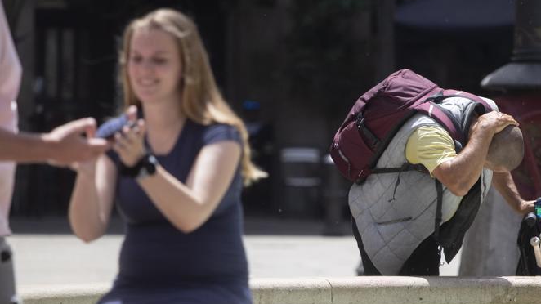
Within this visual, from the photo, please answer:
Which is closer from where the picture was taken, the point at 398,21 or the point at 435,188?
the point at 435,188

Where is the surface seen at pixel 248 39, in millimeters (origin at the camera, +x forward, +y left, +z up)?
(45808, 298, 1547)

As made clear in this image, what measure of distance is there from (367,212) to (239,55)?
3220 centimetres

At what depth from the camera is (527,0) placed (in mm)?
19349

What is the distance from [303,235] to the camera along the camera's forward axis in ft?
116

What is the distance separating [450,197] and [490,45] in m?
32.2

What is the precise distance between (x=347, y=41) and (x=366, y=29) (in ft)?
2.29

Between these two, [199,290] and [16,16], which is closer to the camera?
[199,290]

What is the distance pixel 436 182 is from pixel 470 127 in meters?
0.28

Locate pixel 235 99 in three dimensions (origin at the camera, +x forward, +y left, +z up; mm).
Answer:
(46396, 484, 735)

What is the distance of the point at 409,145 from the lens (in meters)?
13.6

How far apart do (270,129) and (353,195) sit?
2926 cm

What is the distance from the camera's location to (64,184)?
43980 mm

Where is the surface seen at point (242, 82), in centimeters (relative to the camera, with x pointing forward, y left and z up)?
(4543, 38, 94)

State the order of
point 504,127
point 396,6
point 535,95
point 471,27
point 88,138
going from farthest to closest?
point 396,6
point 471,27
point 535,95
point 504,127
point 88,138

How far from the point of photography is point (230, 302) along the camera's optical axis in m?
8.43

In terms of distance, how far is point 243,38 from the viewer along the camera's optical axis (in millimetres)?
45934

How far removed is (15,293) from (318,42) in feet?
116

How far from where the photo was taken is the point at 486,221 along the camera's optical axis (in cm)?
1814

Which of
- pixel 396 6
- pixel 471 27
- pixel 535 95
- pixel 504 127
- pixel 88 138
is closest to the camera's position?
pixel 88 138

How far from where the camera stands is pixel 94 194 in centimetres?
848

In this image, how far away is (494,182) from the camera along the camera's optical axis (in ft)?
49.7
